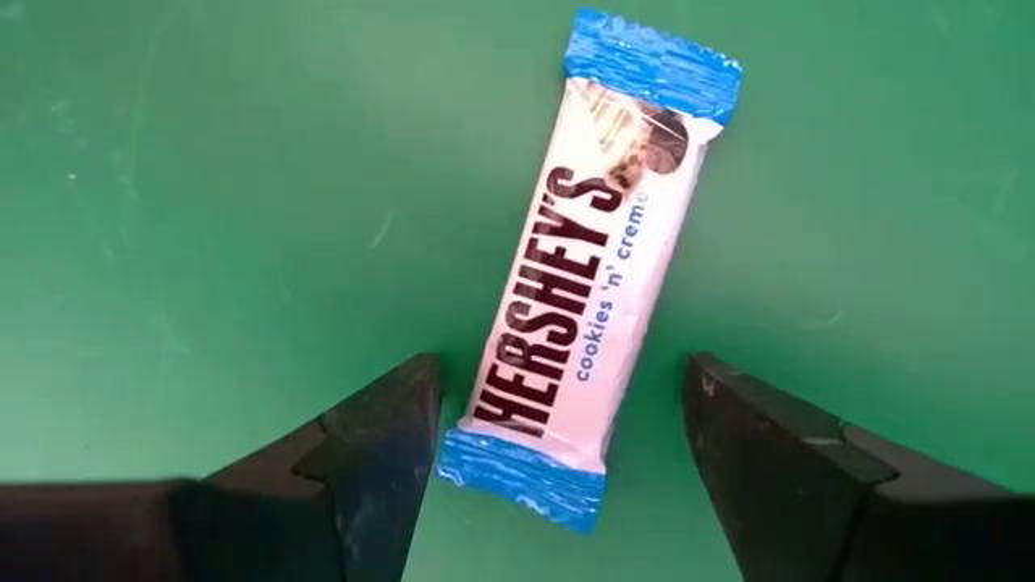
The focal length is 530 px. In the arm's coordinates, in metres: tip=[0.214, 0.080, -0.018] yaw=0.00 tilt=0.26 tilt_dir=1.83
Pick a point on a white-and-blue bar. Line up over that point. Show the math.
White-and-blue bar: at (591, 257)
Where the gripper would land: (565, 378)
Offset right in the image ≈ 0.004 m
Offset up in the image ≈ 0.026 m
Image right, in the arm's axes = (cos(yaw), sin(yaw)) = (cos(0.00), sin(0.00)) = (1.000, 0.000)
Image up, in the arm's axes = (-sin(yaw), cos(yaw)) = (0.000, 1.000)
Move = offset right · image right + offset up · image up = 0.004 · (1.000, 0.000) + 0.026 · (0.000, 1.000) = (0.004, 0.026) m
New position = tip + move = (0.214, 0.080) + (0.004, 0.026) = (0.218, 0.106) m
Length of the move = √(0.004² + 0.026²) = 0.026 m
Already lined up (within 0.02 m)? 0.026 ≥ 0.02, so no
